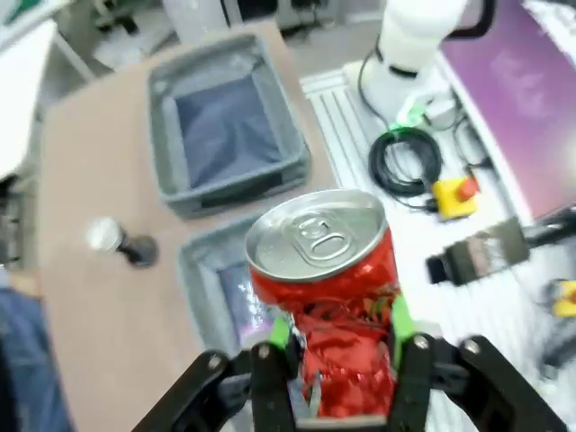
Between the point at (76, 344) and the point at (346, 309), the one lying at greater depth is the point at (76, 344).
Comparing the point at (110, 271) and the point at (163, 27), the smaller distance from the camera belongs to the point at (110, 271).
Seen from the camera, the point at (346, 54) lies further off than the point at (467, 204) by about 1.046 metres.
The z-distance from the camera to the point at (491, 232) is 0.475 metres.
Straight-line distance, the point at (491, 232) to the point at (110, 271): 0.650 metres.
